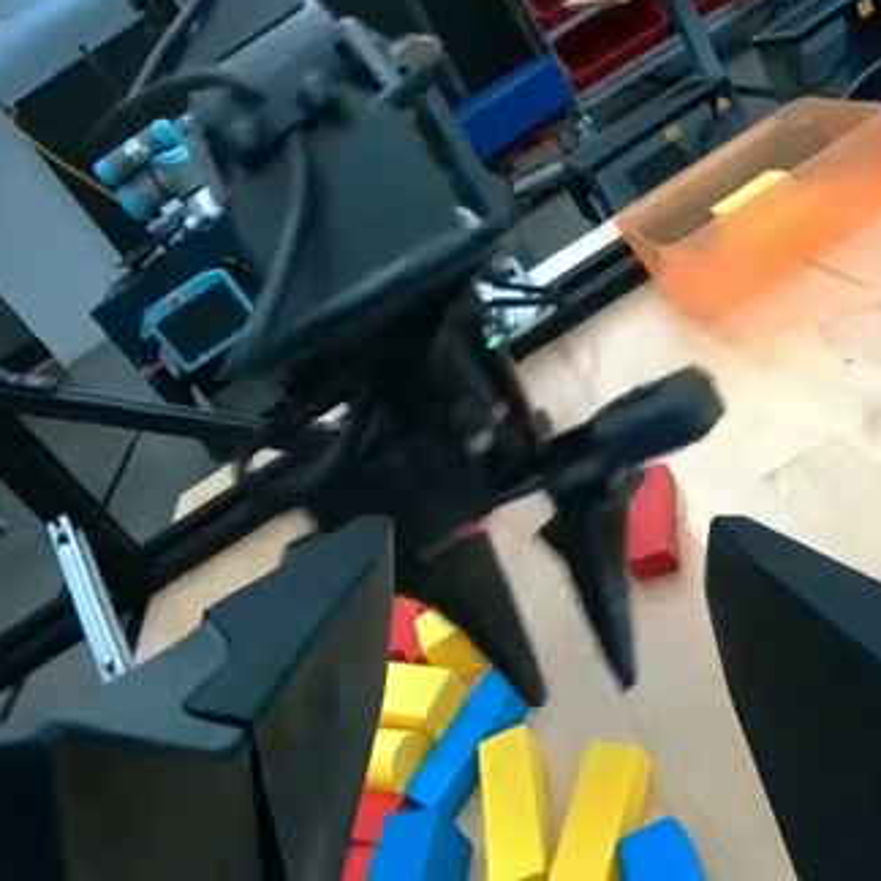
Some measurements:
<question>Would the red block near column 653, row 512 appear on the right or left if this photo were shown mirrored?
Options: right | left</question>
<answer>left</answer>
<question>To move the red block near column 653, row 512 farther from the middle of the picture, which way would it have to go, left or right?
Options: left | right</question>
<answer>right</answer>
